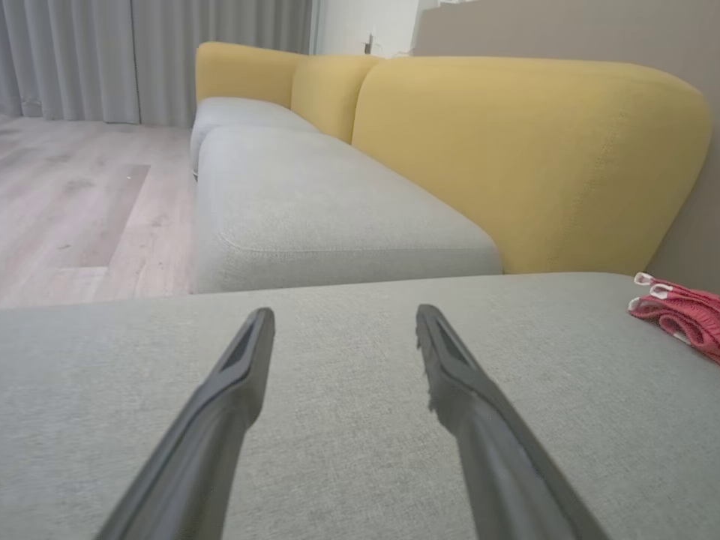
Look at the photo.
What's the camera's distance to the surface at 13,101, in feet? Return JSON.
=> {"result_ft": 8.9}
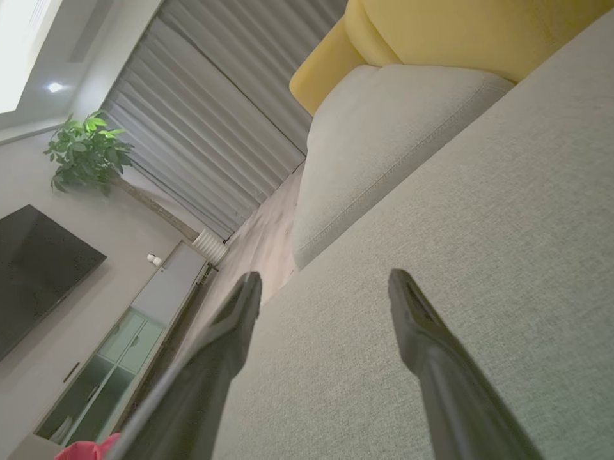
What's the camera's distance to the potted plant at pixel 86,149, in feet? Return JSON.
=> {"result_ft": 10.2}
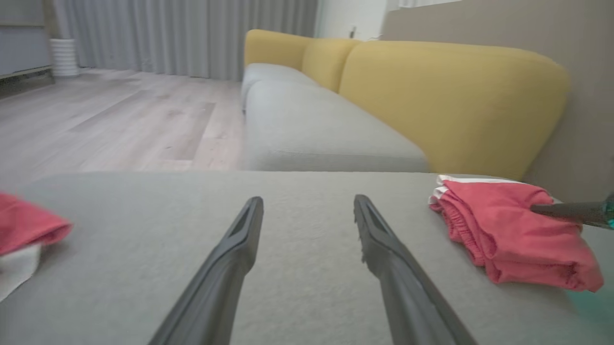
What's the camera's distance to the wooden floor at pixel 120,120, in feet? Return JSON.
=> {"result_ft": 5.0}
